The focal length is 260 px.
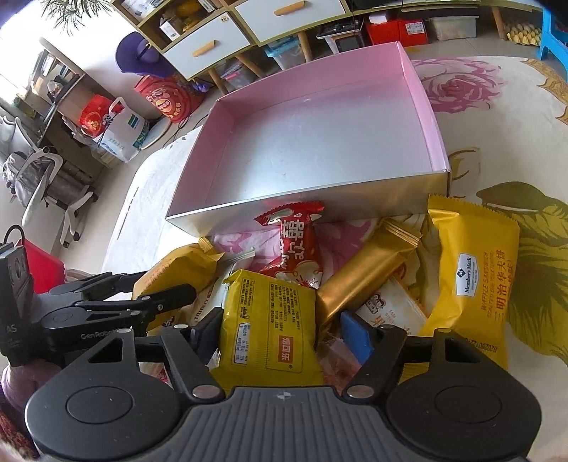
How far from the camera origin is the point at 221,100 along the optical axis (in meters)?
0.311

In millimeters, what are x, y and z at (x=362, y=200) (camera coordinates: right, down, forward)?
(52, -34, 171)

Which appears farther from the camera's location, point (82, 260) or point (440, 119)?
point (82, 260)

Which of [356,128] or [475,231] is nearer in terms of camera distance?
[475,231]

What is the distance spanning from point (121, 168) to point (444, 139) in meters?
1.911

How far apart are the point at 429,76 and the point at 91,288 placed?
42.6 cm

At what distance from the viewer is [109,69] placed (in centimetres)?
107.7

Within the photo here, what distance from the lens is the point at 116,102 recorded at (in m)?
1.159

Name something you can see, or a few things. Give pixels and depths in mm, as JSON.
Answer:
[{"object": "red candy", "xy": [296, 246], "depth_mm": 180}, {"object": "yellow pouch", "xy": [269, 326], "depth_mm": 136}]

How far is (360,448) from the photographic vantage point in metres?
0.038

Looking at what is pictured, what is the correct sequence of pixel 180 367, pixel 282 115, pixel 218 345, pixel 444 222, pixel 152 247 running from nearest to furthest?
pixel 180 367 → pixel 218 345 → pixel 444 222 → pixel 282 115 → pixel 152 247

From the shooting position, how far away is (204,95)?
1.217 metres

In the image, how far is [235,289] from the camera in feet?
0.500

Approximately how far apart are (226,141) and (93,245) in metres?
1.492

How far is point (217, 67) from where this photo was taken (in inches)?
38.02

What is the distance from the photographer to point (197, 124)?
1122 mm

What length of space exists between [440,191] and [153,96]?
4.820ft

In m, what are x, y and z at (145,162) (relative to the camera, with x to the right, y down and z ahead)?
(-0.293, -0.185, 0.473)
